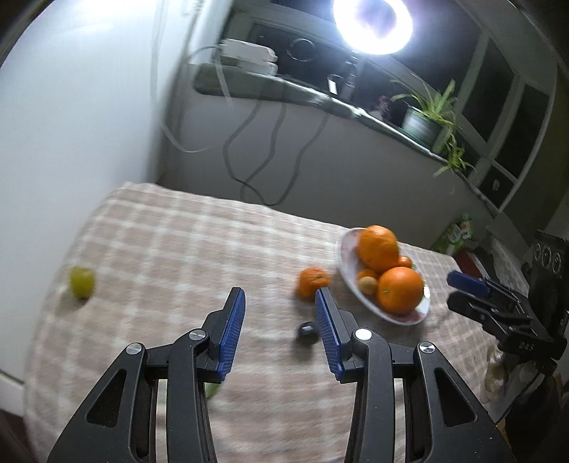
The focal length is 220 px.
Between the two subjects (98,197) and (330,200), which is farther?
(330,200)

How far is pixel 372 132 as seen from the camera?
53.5cm

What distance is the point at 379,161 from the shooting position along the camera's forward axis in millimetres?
599

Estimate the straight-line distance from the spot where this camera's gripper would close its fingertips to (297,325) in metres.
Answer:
0.11

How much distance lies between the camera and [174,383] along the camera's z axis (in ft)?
0.17

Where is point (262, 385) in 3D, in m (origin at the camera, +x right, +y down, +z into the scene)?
(-0.017, 0.134, 0.164)

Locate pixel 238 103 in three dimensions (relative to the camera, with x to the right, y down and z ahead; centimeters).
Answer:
(-10.1, -32.4, 45.3)

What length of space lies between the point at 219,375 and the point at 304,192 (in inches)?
25.06

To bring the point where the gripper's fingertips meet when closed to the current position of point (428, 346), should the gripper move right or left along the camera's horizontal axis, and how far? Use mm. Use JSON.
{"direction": "right", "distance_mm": 57}

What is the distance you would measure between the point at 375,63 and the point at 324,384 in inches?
58.24

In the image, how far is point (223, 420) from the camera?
0.423 ft

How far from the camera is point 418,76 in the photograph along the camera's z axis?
92.5cm

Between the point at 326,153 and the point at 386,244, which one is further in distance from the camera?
the point at 326,153

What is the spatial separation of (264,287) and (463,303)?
21.1cm

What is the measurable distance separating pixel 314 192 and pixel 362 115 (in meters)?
0.28

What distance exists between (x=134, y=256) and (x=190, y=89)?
44.2 cm

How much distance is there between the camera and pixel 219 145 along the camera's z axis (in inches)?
20.50

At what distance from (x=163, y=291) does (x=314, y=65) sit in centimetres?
135.5

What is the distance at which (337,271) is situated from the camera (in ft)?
1.01

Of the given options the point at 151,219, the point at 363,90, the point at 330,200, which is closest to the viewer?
the point at 151,219

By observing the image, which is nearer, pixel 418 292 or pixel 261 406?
pixel 261 406

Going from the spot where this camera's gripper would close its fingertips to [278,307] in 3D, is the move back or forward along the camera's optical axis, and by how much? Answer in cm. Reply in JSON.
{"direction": "forward", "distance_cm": 10.4}

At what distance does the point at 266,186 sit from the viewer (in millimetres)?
627

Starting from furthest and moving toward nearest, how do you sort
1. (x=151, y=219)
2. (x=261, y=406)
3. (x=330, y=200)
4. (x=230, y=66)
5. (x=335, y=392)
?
(x=330, y=200), (x=230, y=66), (x=151, y=219), (x=335, y=392), (x=261, y=406)

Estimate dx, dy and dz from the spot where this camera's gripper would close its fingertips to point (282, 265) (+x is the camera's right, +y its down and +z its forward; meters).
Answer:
(0.003, 0.002, 0.151)

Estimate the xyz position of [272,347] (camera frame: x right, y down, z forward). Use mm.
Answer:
(-8, 109, 198)

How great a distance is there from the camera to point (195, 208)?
0.30m
